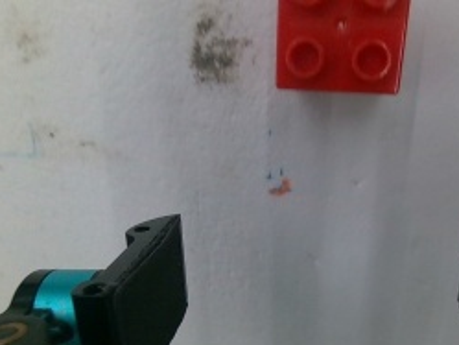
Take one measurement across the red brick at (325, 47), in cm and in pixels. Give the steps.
Physical size ≈ 3.1 cm
Opposite edges: (277, 47), (402, 47)
Apparent size = 402 - 277 = 125 px
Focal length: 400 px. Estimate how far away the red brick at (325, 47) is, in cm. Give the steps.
Distance = focal length * physical size / apparent size = 400 * 3.1 / 125 = 9.9 cm
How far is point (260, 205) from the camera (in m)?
0.159
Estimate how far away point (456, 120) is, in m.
0.138
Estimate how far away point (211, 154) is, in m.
0.155
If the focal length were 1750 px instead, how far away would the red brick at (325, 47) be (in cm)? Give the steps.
Distance = focal length * physical size / apparent size = 1750 * 3.1 / 125 = 43.4 cm
